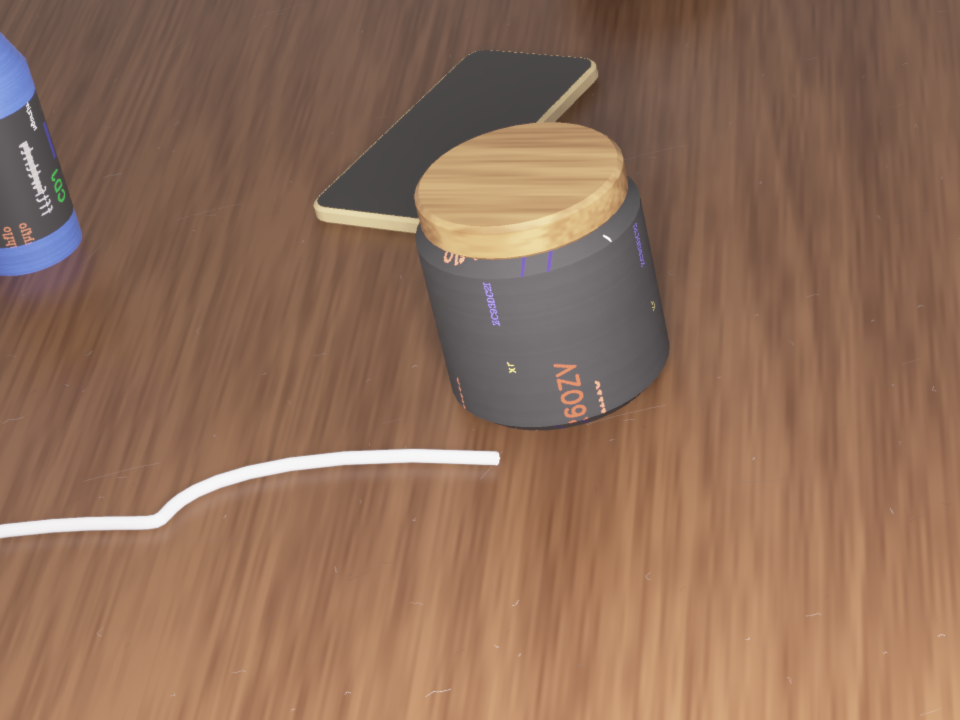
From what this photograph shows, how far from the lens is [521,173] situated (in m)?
1.100

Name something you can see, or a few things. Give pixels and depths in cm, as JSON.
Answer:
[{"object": "jar", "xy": [540, 276], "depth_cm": 107.4}]

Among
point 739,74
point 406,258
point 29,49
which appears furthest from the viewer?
point 29,49

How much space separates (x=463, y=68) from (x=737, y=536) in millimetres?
417

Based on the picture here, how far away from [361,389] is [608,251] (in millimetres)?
144

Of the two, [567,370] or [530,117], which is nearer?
[567,370]

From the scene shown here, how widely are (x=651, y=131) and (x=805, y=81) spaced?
7.7 cm

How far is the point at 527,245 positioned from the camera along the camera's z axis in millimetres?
1070

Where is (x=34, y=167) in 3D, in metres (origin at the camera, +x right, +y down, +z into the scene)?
(-0.203, -0.088, 1.294)

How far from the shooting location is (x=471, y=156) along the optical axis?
1.120 m

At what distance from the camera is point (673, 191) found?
1.258 m

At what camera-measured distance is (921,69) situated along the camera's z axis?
1305mm

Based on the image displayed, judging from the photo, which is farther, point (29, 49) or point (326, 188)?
point (29, 49)

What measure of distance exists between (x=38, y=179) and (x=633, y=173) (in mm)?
272

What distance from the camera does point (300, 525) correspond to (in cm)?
109.9

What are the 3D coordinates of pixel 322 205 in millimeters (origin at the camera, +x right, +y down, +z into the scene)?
(-72, -71, 1295)

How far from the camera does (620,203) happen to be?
3.573 feet

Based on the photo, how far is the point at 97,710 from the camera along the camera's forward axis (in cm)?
102.7
